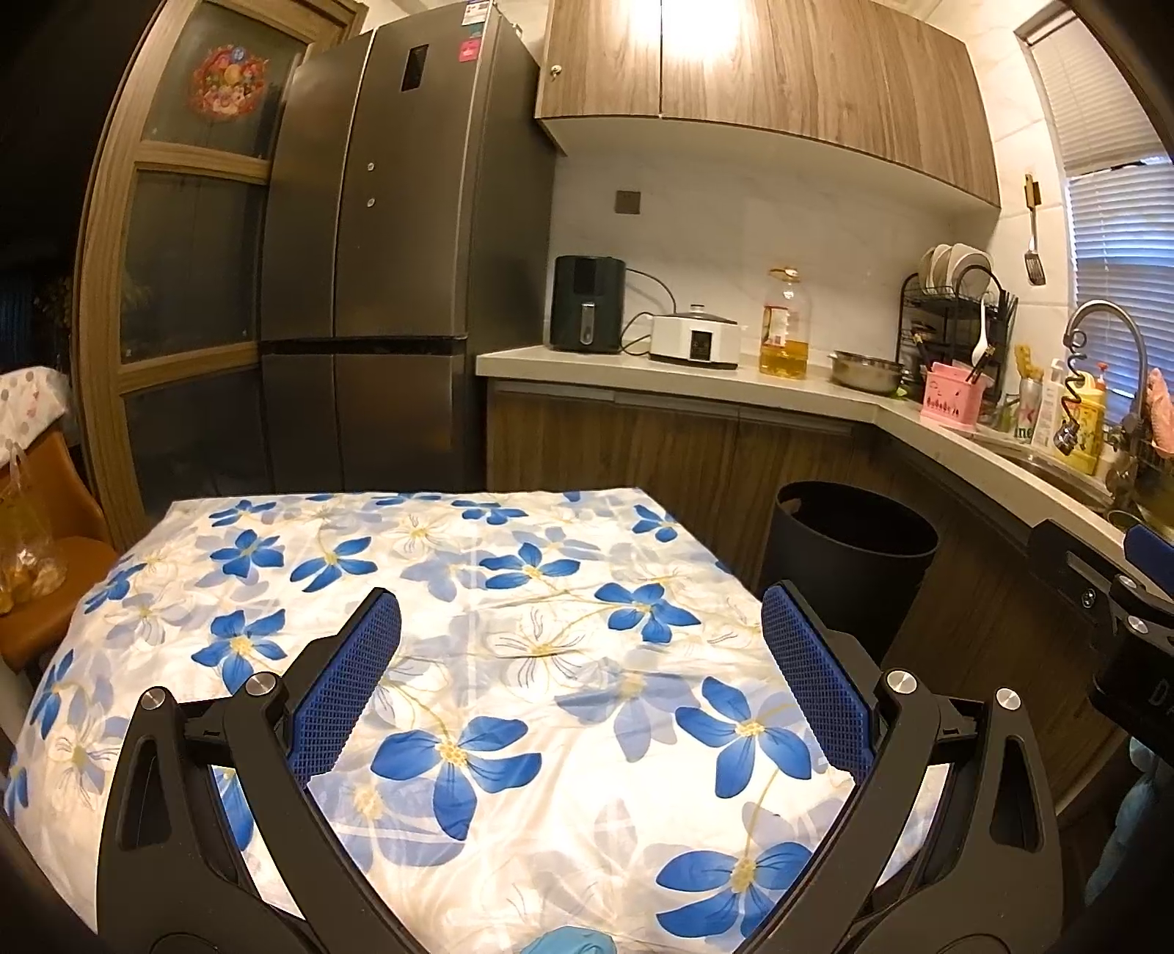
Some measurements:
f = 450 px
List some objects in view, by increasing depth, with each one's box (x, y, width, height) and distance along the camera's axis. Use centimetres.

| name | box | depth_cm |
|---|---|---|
| black trash can | [758, 481, 180, 183] | 37.2 |
| pink plastic basket | [921, 363, 72, 68] | 76.4 |
| gray refrigerator | [260, 3, 295, 489] | 85.2 |
| white plate | [928, 244, 24, 48] | 94.6 |
| stainless steel bowl | [831, 352, 72, 44] | 113.2 |
| white rice cooker | [649, 305, 92, 63] | 115.4 |
| cooking oil bottle | [759, 268, 52, 111] | 118.6 |
| black air fryer | [550, 255, 76, 99] | 125.7 |

